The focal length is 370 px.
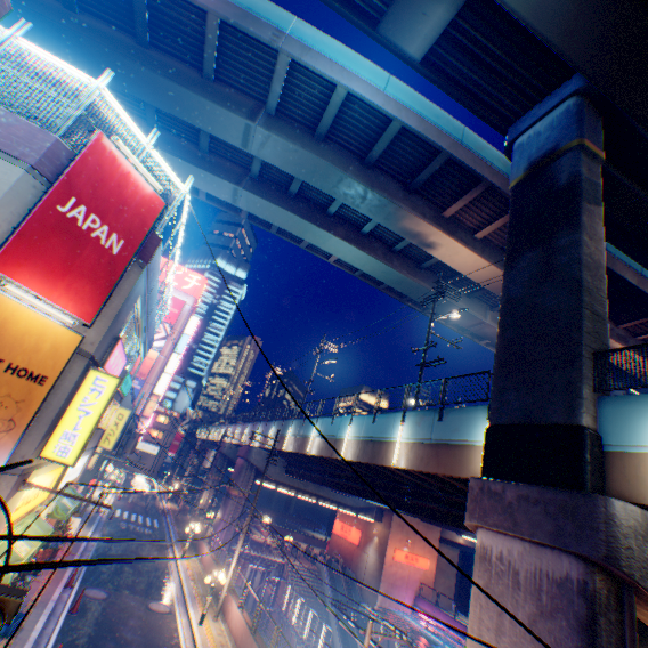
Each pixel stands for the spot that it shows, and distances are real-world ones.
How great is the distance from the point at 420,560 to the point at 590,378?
125ft

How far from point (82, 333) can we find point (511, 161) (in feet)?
61.8

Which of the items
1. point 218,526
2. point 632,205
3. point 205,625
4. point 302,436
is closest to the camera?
point 632,205

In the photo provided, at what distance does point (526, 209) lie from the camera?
14857 mm

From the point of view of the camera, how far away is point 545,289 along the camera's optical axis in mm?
12365

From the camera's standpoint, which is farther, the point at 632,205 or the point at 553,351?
the point at 632,205

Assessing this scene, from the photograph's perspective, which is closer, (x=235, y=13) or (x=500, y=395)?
(x=500, y=395)

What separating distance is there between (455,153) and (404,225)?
4.89 metres

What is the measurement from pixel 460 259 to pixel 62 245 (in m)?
21.8

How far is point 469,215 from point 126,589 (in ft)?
94.5

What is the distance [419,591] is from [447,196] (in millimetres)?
39423

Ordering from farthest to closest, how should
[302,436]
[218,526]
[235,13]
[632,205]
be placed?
1. [218,526]
2. [302,436]
3. [632,205]
4. [235,13]

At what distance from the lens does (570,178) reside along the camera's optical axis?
13442 mm

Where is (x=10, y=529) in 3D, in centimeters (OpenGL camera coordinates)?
(-185, -121, -216)

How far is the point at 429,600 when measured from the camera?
39757 millimetres

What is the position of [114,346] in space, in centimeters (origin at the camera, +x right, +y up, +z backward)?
(-678, -70, -1167)

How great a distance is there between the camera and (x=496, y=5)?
14.0m

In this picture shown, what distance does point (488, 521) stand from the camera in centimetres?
1065

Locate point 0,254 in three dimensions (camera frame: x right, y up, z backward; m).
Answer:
(-6.85, 1.47, -7.47)

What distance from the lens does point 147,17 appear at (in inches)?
655

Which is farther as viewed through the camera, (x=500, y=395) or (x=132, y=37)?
(x=132, y=37)

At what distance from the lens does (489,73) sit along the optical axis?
53.6 feet

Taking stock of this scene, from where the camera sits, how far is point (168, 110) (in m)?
19.5
